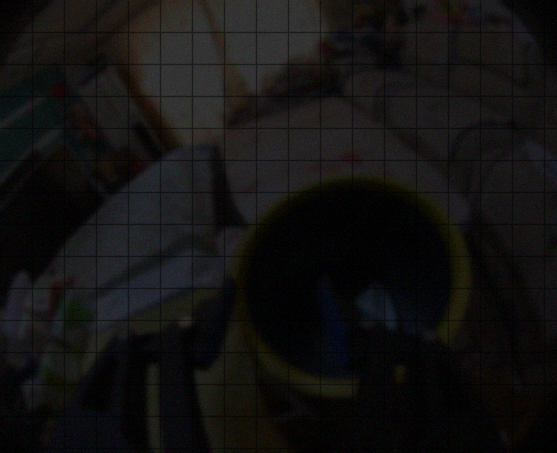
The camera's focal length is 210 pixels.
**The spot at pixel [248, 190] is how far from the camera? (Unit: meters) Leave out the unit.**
1.22

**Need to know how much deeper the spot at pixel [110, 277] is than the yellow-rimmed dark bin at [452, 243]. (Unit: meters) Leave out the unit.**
0.08

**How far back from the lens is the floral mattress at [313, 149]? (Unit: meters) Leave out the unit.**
1.29

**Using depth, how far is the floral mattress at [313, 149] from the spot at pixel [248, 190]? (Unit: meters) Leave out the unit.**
0.49

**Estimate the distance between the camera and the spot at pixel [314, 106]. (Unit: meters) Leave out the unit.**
1.88

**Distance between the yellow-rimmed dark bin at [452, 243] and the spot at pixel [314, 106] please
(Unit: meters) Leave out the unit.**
2.14

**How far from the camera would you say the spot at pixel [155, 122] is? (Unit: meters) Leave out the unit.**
2.21

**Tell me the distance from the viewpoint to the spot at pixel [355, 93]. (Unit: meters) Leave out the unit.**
1.37

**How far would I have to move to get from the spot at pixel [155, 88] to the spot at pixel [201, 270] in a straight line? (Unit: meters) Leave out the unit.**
3.01

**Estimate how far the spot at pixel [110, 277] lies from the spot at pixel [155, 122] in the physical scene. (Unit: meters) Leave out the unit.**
2.80

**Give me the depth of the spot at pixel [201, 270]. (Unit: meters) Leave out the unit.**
0.18

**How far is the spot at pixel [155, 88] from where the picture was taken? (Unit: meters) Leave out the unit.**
2.01

